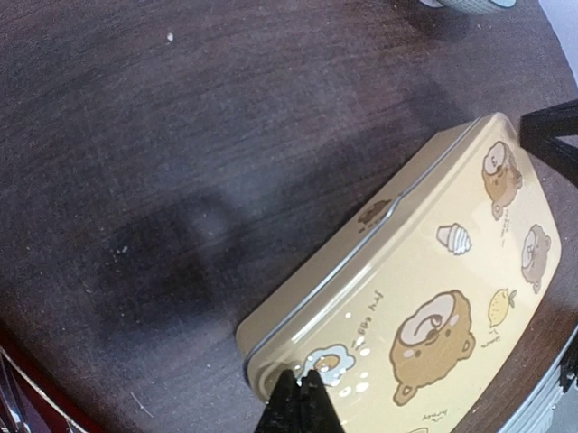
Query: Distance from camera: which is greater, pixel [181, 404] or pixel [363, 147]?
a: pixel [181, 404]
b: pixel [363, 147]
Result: b: pixel [363, 147]
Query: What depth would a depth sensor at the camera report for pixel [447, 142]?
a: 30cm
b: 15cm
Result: b: 15cm
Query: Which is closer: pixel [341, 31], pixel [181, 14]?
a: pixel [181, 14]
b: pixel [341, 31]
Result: a: pixel [181, 14]
